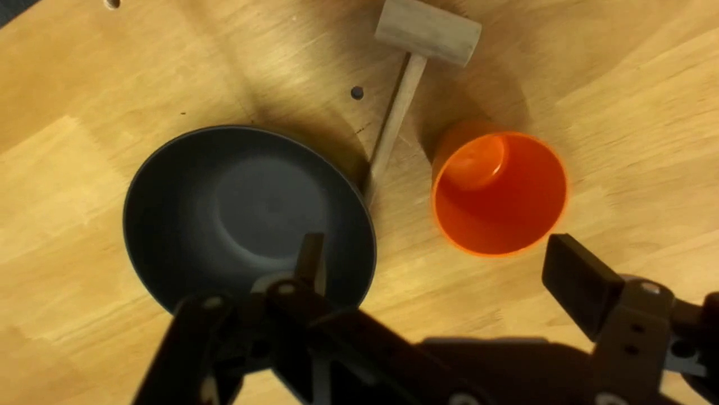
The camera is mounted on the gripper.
Question: The counter located at <635, 140> and the spot at <86, 201>: which is further from the camera?
1) the spot at <86, 201>
2) the counter located at <635, 140>
Answer: 1) the spot at <86, 201>

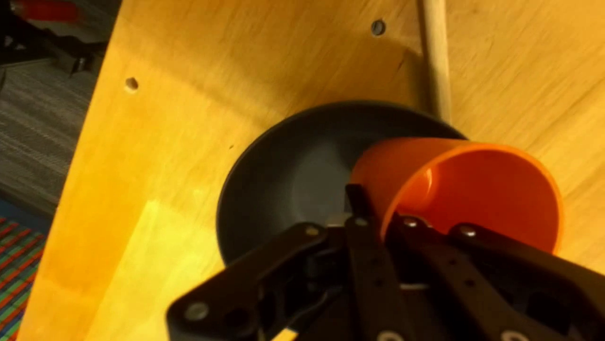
Question: The black bowl located at <307, 185> and the orange cup located at <457, 191>: which is further from the camera?
1) the black bowl
2) the orange cup
Answer: 1) the black bowl

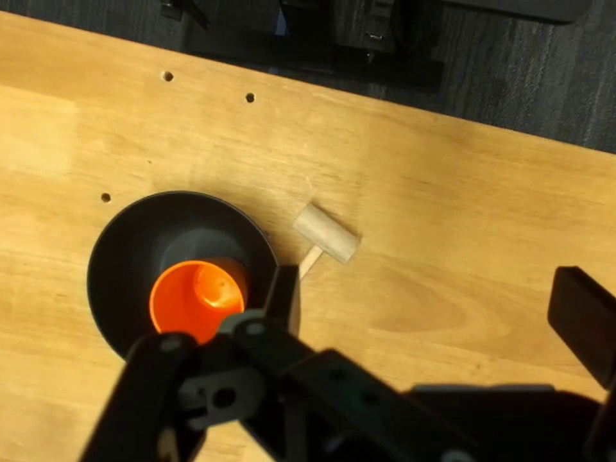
Question: The spot at <543, 116> and the bowl located at <128, 256>: which is further from the camera?
1) the spot at <543, 116>
2) the bowl located at <128, 256>
Answer: 1) the spot at <543, 116>

